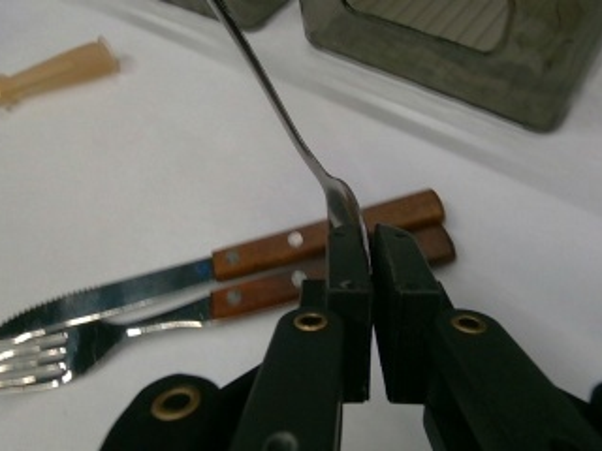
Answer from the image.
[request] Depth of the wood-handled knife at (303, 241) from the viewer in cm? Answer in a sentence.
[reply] The depth is 17 centimetres.
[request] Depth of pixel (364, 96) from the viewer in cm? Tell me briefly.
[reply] Roughly 22 centimetres from the viewpoint.
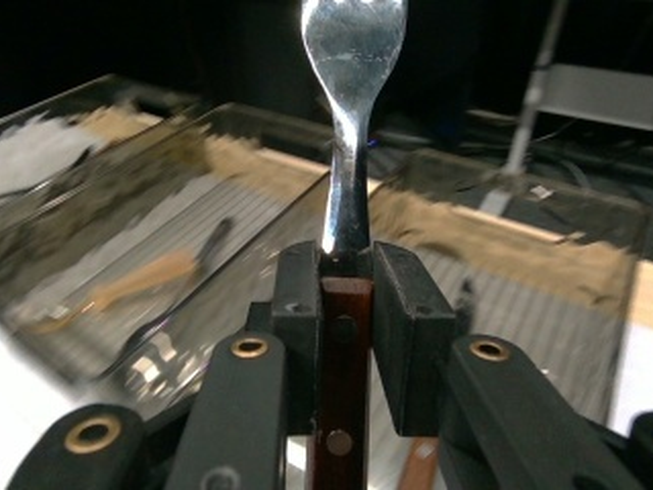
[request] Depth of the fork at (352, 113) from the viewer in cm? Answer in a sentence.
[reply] The depth is 10 centimetres.
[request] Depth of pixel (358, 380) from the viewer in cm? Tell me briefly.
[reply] Roughly 9 centimetres from the viewpoint.
